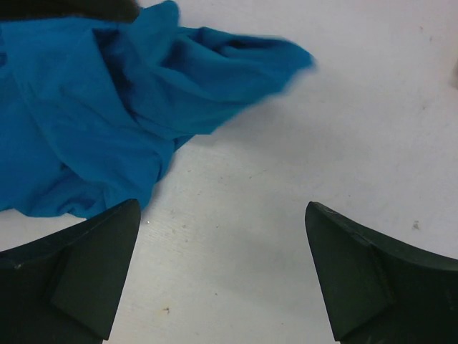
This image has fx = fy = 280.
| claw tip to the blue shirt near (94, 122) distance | 21.3 centimetres |
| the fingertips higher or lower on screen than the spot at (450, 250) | higher |
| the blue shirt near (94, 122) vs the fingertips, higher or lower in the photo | higher |
